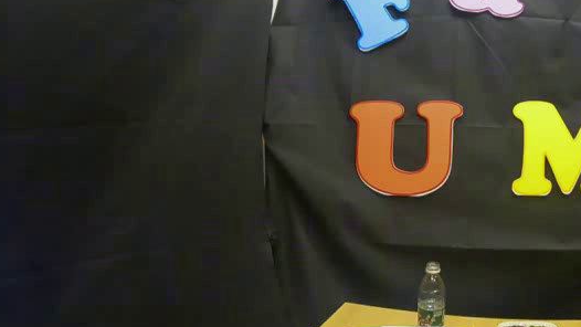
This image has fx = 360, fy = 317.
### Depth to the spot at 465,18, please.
828 millimeters

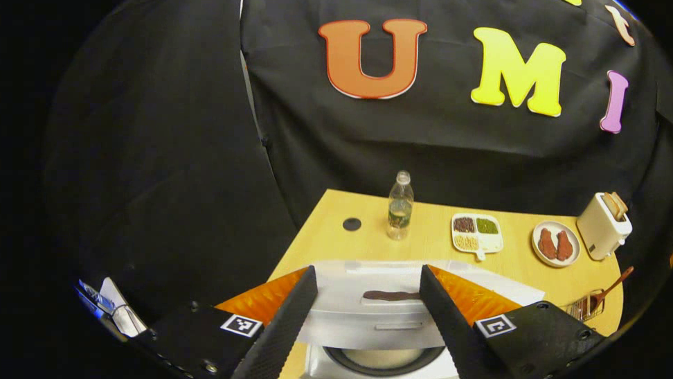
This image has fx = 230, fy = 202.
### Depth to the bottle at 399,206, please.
463 millimeters

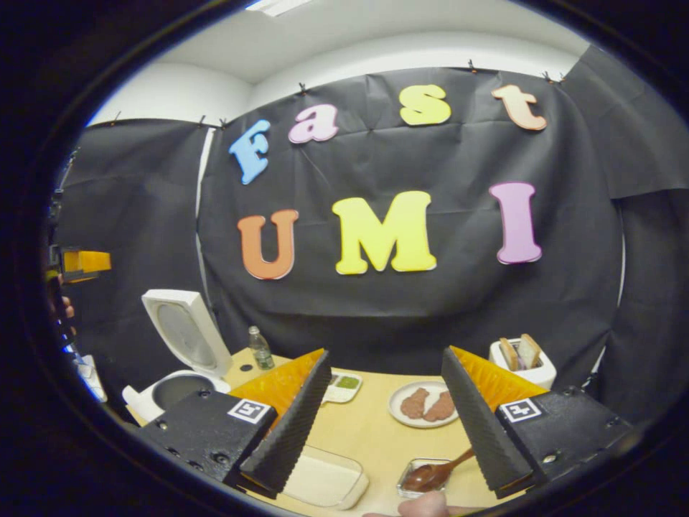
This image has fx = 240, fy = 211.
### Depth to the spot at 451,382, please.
110 millimeters

